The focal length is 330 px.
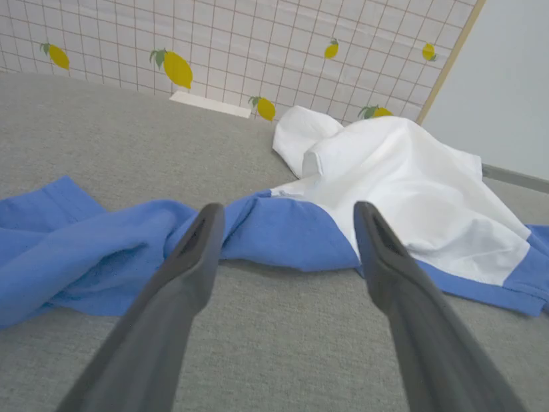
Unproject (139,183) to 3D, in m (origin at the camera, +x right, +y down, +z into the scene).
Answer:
(-0.116, -0.020, 0.281)

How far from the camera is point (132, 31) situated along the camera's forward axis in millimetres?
840

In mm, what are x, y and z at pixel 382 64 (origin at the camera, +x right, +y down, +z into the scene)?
(281, -370, 831)

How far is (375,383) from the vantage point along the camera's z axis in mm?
197

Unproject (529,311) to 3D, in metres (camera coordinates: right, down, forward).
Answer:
(0.203, 0.084, 0.257)

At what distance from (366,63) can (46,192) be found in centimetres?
80.7

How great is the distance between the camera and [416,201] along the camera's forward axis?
30.4cm

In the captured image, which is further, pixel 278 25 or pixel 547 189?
pixel 547 189

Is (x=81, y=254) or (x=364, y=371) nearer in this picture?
(x=81, y=254)

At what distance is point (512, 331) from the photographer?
9.72 inches

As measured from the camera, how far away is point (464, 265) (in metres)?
0.28

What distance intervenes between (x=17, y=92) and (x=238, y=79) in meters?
0.61

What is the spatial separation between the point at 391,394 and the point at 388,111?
847 mm

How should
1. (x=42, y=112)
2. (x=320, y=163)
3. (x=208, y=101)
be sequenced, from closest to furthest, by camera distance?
(x=320, y=163), (x=42, y=112), (x=208, y=101)

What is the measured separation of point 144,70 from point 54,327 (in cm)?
89.0

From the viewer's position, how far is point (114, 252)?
19.1 cm

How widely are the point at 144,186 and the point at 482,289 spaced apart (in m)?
0.29

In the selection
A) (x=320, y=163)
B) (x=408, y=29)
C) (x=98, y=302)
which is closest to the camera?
(x=98, y=302)

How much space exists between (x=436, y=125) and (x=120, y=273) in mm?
1168

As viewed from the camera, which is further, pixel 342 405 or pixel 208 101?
pixel 208 101

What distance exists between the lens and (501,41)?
0.93 m

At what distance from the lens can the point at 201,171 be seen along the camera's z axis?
1.020ft

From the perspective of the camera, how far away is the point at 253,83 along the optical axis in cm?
89.9
